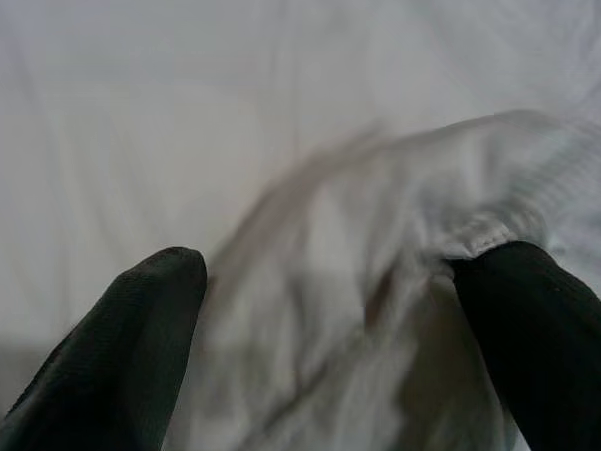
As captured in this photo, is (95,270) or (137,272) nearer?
(137,272)

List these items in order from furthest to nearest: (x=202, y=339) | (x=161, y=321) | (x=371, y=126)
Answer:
(x=371, y=126) > (x=202, y=339) > (x=161, y=321)

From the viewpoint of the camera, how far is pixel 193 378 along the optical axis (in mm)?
92

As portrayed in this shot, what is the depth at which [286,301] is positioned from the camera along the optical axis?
0.295 feet

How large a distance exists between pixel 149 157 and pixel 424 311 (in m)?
0.088

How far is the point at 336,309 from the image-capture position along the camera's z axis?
0.087m

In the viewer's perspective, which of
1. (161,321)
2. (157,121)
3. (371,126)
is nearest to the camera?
(161,321)

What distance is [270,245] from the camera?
0.313ft

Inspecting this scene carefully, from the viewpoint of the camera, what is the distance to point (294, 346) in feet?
0.291

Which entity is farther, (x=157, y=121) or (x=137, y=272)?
(x=157, y=121)

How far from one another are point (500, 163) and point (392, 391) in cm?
5.7

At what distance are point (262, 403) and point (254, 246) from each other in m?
0.036

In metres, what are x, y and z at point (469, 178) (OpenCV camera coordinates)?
(0.038, -0.011, 0.090)

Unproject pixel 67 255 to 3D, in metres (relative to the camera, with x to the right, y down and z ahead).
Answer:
(-0.062, 0.008, 0.107)

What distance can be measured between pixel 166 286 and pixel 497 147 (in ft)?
0.257

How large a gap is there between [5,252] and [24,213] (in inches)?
0.44

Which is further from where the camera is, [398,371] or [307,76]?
[307,76]

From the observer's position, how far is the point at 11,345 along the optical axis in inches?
3.82

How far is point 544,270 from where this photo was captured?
73 millimetres

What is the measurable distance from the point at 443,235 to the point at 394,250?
0.011 meters

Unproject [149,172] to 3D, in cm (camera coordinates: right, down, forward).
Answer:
(-4.4, -1.5, 11.9)

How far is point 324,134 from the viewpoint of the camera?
14.3 cm

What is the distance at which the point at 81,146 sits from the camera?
0.118m
